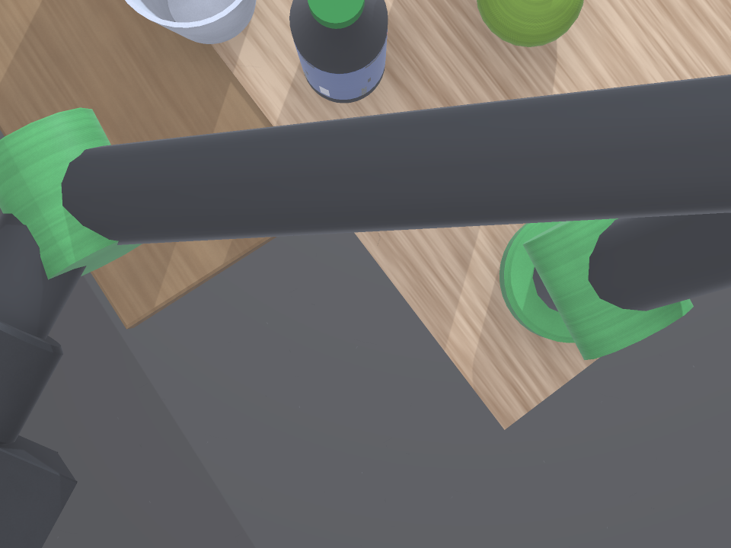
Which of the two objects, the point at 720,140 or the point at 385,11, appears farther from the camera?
the point at 385,11

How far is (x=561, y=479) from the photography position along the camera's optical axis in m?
1.642

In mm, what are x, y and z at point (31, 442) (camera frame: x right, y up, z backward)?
(-185, -93, -632)

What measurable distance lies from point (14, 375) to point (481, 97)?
0.367 meters

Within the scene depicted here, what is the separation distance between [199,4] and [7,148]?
242 millimetres

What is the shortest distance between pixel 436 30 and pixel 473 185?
0.343 metres

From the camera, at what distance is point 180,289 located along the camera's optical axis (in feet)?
2.541

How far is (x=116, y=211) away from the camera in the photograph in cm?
55.3

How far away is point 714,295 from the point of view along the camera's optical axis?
1.643 m

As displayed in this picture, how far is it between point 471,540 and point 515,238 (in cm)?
99.0

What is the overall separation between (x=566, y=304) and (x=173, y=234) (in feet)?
0.698

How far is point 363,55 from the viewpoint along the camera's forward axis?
2.110 feet

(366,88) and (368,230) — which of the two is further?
(366,88)

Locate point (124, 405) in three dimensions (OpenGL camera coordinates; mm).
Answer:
(-347, -189, -1646)

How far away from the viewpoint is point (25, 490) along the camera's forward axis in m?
0.583

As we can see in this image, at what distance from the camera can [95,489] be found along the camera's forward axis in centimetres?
164.5

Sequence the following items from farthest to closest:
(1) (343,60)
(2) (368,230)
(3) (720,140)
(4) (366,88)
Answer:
(4) (366,88), (1) (343,60), (2) (368,230), (3) (720,140)

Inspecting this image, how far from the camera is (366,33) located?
629mm

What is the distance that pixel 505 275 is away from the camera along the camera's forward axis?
739 mm

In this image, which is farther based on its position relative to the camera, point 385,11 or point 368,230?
point 385,11

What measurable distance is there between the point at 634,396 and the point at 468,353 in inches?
36.86

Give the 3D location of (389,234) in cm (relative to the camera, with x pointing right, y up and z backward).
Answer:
(1.6, 2.6, -77.1)

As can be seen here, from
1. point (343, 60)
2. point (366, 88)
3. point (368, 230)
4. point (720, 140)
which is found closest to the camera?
point (720, 140)
